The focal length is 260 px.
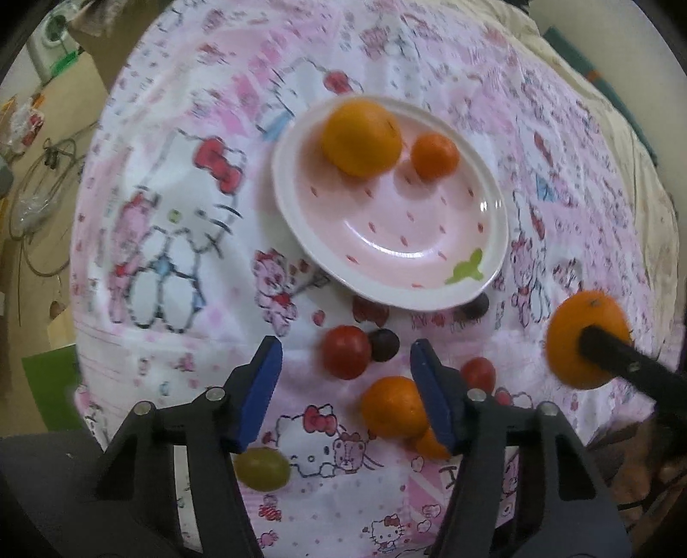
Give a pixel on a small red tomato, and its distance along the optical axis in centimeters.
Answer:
(477,374), 16.6 centimeters

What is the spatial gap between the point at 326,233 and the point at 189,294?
0.316 ft

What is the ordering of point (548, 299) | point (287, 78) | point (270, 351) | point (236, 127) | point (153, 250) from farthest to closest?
point (548, 299) → point (287, 78) → point (236, 127) → point (153, 250) → point (270, 351)

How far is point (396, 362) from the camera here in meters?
0.173

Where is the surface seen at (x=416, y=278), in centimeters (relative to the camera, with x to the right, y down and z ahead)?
(5.1, 0.2, 18.5)

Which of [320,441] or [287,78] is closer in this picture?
[320,441]

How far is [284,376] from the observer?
0.148m

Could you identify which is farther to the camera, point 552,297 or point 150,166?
point 552,297

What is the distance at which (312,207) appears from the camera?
17.9 cm

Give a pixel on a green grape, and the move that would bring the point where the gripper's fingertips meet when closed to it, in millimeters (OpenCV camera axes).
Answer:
(262, 469), offset (-45, 72, -19)

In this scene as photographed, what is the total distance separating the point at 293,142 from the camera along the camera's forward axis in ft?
0.565

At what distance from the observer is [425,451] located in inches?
5.51

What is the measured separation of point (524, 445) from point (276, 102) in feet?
0.862

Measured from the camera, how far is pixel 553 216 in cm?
25.4

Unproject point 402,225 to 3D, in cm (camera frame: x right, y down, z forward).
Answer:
(4.5, -3.9, 20.3)

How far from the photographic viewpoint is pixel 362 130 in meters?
0.157

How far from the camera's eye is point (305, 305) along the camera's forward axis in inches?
6.45

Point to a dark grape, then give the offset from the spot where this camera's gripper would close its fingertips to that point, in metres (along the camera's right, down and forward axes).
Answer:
(384, 344), offset (0.025, 0.009, 0.033)

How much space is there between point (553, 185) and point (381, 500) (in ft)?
1.351

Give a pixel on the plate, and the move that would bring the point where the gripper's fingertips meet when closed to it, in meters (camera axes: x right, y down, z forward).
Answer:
[300, 223], offset (-0.026, -0.066, 0.025)

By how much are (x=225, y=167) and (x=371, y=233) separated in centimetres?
11.5
